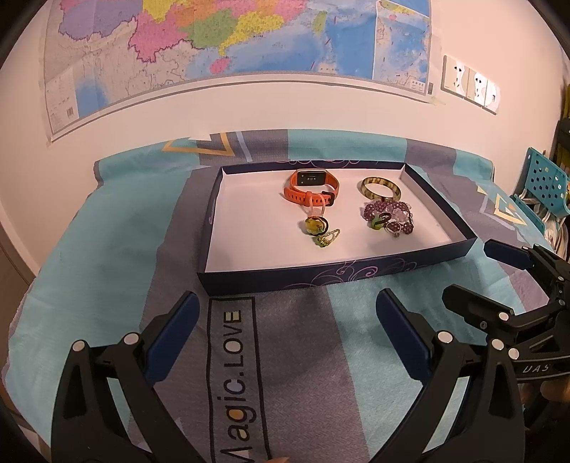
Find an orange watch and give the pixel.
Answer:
(310, 186)

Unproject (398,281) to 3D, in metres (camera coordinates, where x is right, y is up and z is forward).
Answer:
(0.108, -0.050, 0.187)

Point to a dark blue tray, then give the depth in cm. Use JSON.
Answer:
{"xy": [270, 279], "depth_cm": 16.8}

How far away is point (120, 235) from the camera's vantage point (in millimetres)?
225

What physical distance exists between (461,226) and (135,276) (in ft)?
1.25

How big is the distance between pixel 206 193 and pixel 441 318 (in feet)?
1.05

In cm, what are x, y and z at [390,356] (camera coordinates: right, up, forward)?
(8.0, -9.8, 13.5)

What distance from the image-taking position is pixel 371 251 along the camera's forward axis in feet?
0.71

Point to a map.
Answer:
(231, 43)

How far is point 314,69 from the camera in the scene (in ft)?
1.01

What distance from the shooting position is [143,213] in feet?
0.86

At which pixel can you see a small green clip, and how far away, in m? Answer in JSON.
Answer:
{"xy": [327, 237], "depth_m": 0.227}

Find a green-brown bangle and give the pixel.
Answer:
(381, 188)

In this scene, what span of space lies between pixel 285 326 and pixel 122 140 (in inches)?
18.68

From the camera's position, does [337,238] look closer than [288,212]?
Yes

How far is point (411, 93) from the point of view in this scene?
0.33 meters

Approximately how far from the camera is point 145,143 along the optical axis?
1.173 ft

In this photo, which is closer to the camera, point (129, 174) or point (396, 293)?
point (396, 293)

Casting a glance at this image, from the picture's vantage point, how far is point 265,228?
9.39 inches

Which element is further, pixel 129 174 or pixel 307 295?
pixel 129 174

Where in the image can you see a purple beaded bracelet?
[390,217]

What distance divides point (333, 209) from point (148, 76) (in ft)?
1.34

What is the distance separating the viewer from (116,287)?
17.0 cm
